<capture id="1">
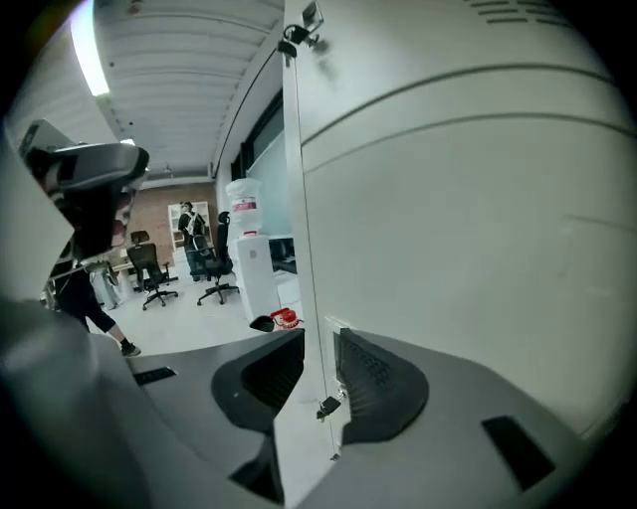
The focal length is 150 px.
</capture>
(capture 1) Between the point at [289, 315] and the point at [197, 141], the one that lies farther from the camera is the point at [197, 141].
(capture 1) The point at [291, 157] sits 0.15 meters from the camera.
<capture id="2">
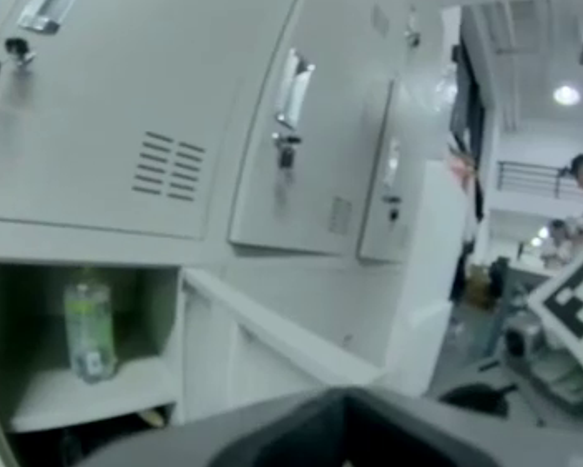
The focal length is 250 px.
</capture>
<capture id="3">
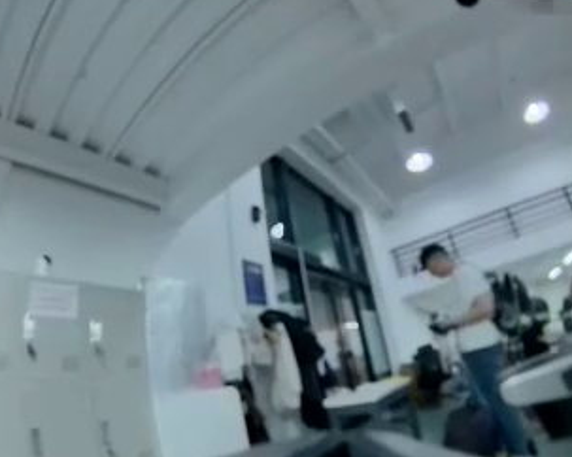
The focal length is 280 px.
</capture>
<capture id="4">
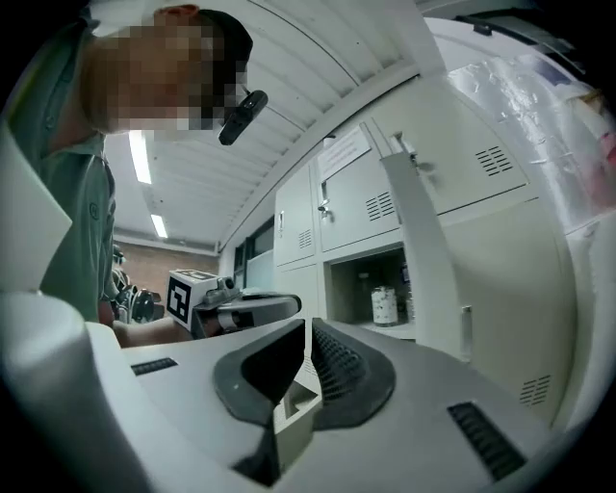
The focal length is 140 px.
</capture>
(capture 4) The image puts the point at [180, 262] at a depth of 3.51 meters.
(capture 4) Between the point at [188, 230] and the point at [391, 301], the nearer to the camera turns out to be the point at [391, 301].
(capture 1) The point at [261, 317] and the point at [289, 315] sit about 0.60 meters from each other.
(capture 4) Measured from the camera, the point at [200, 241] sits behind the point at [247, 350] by 3.97 meters.
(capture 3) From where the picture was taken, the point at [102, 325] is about 1.21 meters away.
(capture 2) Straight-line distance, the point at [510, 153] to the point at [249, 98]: 7.32 meters.
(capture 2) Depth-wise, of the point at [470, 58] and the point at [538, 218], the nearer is the point at [470, 58].
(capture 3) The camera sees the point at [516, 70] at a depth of 4.24 meters.
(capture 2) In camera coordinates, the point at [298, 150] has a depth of 0.36 meters.
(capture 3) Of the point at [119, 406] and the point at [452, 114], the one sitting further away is the point at [452, 114].
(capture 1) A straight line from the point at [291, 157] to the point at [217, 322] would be 1.83 meters long.
